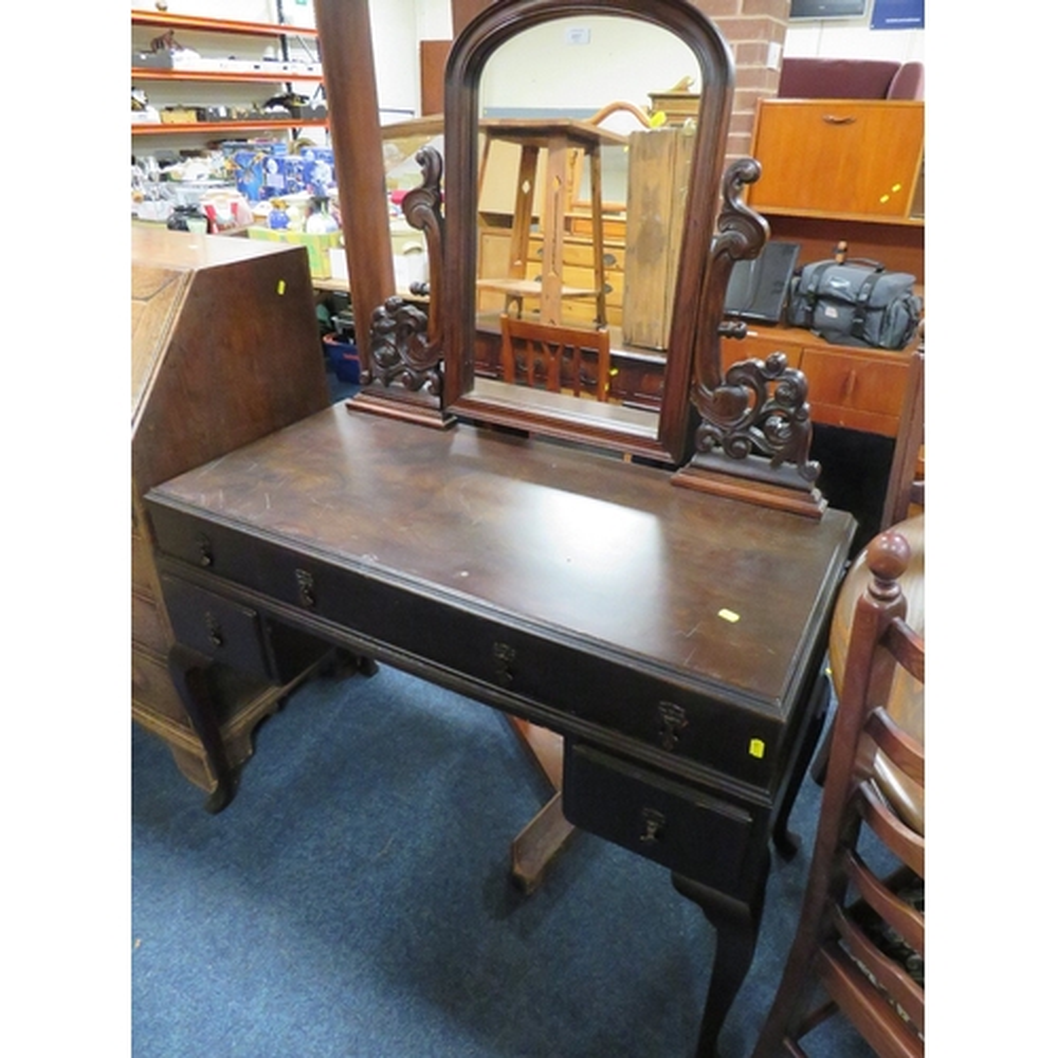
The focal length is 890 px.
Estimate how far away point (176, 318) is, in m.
1.313
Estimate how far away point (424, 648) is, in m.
1.153
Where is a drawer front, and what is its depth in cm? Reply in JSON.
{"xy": [496, 654], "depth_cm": 108.9}
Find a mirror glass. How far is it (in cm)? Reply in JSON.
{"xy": [578, 225], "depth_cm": 145.1}
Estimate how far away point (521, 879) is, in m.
1.486
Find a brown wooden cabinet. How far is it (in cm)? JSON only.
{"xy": [195, 417], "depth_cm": 136.1}
